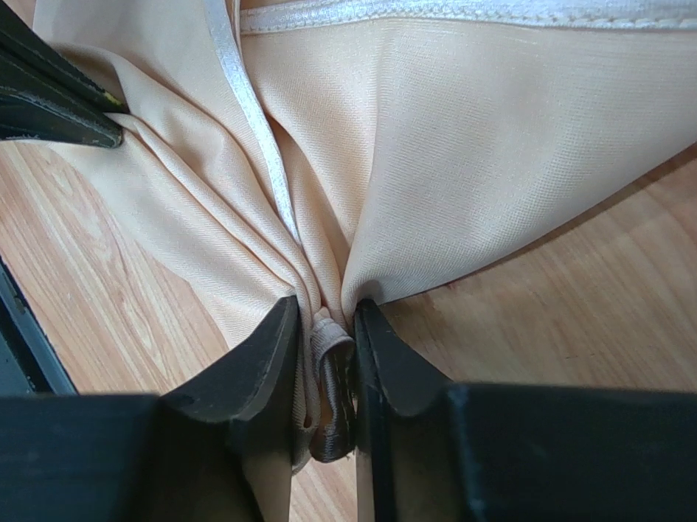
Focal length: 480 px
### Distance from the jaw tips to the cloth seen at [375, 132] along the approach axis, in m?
around 0.033 meters

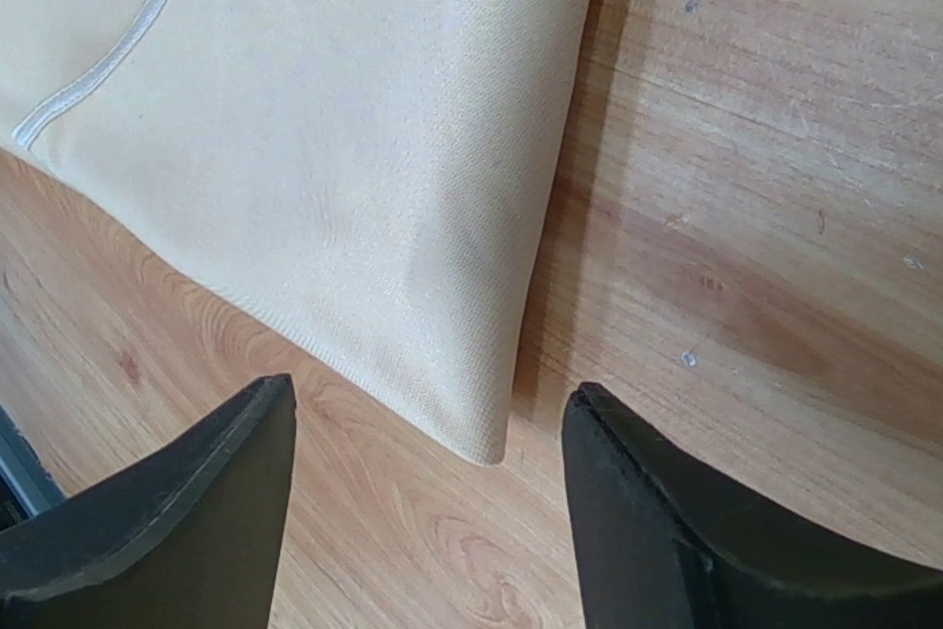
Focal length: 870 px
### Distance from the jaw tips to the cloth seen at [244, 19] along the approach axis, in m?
around 0.135 meters

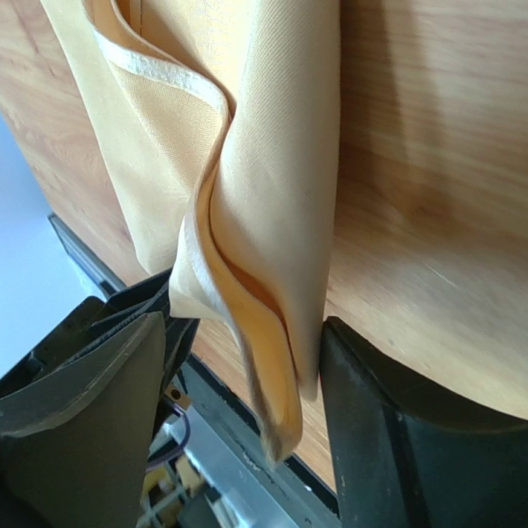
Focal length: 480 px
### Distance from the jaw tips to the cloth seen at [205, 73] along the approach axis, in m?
around 0.069 meters

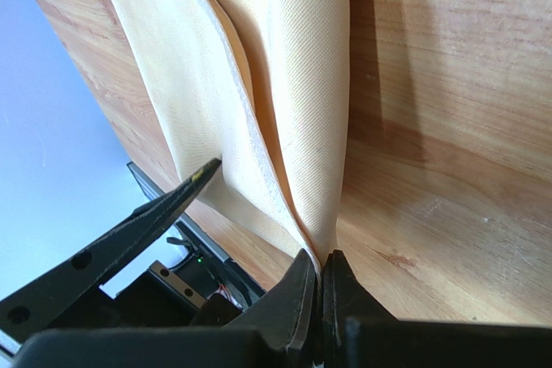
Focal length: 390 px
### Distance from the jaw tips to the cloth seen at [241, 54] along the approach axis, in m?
around 0.061 meters

